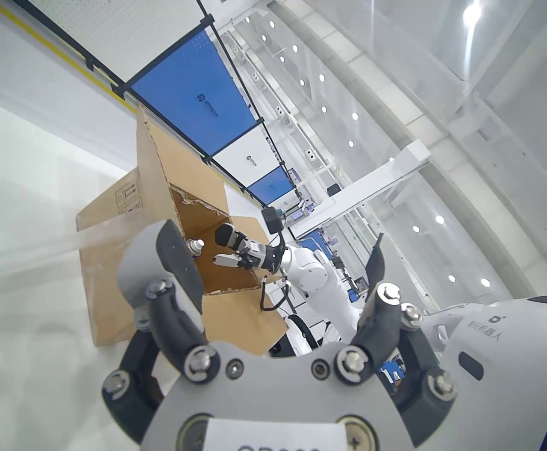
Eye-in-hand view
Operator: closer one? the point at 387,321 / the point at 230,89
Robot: point at 387,321
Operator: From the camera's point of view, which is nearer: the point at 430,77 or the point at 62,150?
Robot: point at 62,150
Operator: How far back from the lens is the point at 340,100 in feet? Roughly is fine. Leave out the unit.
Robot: 18
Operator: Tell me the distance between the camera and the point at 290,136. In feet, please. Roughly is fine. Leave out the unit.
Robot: 21
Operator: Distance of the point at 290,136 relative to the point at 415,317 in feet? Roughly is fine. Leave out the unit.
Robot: 22
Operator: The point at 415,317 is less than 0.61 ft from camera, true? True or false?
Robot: true
